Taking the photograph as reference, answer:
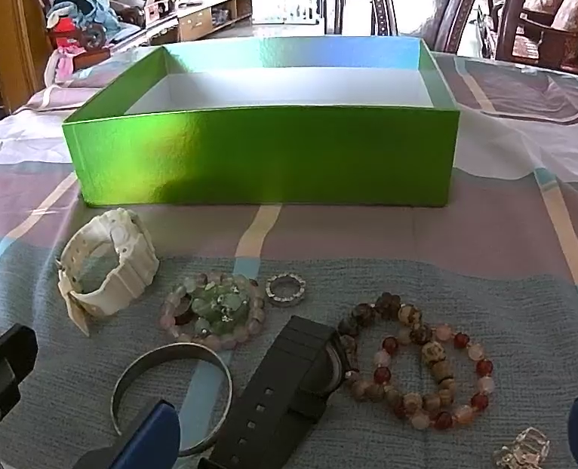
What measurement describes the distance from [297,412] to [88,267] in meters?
0.180

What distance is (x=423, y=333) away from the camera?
217 millimetres

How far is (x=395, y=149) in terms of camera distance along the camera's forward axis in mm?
290

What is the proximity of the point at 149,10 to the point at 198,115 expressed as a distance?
3.554 m

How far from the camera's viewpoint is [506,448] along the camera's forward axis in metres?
0.165

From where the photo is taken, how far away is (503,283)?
24.6cm

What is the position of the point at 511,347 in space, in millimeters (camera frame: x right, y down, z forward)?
(110, 56, 208)

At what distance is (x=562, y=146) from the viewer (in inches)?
15.28

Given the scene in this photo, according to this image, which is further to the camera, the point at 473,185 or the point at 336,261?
the point at 473,185

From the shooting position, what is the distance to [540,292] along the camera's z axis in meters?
0.237

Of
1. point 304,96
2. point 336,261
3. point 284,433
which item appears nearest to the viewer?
point 284,433

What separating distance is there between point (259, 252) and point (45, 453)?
17.1 centimetres

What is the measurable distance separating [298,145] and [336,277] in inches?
3.59

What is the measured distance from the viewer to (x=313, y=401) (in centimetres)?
19.4

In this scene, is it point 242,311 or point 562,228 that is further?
point 562,228

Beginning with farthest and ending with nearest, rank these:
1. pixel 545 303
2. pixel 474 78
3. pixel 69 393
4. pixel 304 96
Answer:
1. pixel 474 78
2. pixel 304 96
3. pixel 545 303
4. pixel 69 393

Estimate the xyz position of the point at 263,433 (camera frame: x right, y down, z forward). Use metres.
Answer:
(-0.011, 0.070, 0.154)

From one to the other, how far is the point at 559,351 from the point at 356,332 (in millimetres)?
106

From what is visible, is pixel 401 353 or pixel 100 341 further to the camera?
pixel 100 341

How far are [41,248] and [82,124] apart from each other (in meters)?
0.094

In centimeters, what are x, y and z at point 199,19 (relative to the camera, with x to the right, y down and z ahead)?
(-88.2, -195.5, 389.4)

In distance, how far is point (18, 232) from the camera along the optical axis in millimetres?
334

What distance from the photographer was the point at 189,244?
0.300 meters
